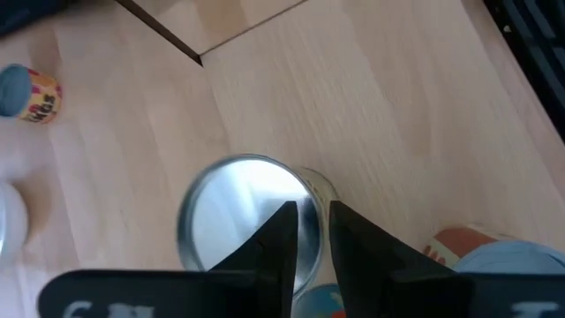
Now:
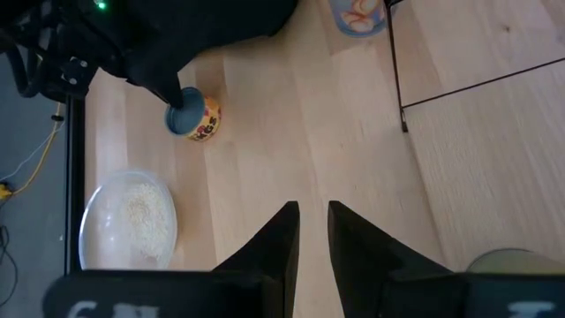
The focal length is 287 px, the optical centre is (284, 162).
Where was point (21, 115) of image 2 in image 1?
out of view
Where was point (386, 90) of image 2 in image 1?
[208, 45]
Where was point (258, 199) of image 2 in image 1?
[105, 171]
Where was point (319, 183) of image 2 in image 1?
[158, 145]
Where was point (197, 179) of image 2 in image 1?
[44, 163]
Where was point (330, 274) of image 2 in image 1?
[175, 229]
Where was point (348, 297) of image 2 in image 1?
on the gripper
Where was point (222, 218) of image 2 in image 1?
[73, 197]
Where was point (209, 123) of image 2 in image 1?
[45, 101]
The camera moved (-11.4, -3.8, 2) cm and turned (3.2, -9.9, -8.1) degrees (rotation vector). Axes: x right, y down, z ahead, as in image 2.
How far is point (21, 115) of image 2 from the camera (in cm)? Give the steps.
Match in image 1: out of view, so can't triangulate
Depth by eye ≈ 58.0 cm
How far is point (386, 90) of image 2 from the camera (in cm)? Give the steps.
Match in image 1: (208, 45)
Lens distortion: small
Without the rotation = (208, 45) rotated by (-3.2, 9.9, 8.1) degrees = (275, 60)
Disparity in x = 275 − 386 = -111 px
Pixels from centre = 275 − 284 = -9 px
Depth = (focal length × move right − pixels from centre × move ahead) ÷ disparity = (287 × (-11.4) − (-9) × 2) ÷ (-111) = (-3271.8 − (-18)) ÷ (-111) = -3253.8 ÷ (-111) = 29.3 cm
